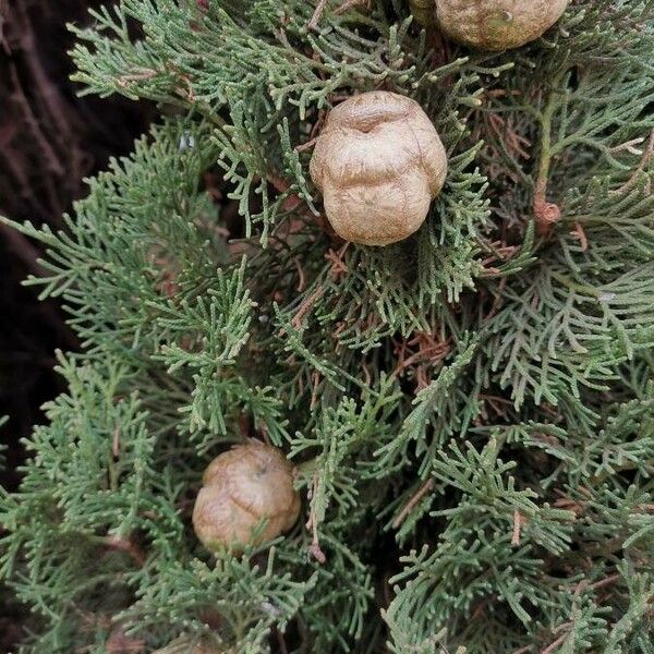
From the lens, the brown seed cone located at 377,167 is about 24.1 centimetres away.
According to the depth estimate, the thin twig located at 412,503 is 28.2 centimetres from the camera.
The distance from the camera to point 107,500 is 28.6 centimetres.
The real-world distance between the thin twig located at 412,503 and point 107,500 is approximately 7.4 centimetres.
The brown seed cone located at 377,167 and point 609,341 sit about 6.8 centimetres from each other.
